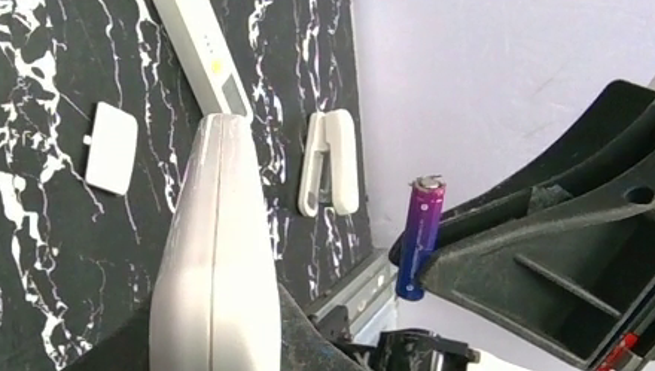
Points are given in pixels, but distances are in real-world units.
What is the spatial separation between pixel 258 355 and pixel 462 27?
765mm

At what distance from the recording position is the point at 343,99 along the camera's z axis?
73.5 cm

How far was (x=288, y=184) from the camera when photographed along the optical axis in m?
0.602

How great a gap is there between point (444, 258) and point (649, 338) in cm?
9.2

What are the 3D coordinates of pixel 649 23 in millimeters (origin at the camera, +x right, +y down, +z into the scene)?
(328, -166, 724)

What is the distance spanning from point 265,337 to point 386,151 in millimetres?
790

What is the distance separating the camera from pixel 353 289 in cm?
75.6

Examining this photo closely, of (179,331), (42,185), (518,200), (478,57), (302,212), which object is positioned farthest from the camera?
(478,57)

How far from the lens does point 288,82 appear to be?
605 mm

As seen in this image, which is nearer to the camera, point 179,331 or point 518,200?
point 179,331

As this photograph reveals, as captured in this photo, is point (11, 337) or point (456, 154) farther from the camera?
point (456, 154)

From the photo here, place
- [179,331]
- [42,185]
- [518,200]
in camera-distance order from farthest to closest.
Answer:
[42,185], [518,200], [179,331]

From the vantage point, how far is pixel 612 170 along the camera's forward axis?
260 mm

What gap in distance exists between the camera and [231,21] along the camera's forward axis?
1.667 ft

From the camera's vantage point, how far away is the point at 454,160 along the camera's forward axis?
82.9 cm

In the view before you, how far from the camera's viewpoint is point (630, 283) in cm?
24.4

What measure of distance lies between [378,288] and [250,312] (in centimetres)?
77.1

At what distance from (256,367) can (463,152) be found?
30.25 inches

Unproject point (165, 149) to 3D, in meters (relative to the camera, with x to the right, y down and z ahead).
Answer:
(-0.109, -0.024, 0.424)

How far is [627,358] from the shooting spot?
0.819 feet

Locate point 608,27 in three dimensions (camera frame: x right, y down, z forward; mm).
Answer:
(293, -167, 739)

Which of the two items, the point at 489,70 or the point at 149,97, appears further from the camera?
the point at 489,70

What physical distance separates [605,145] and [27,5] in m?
0.273
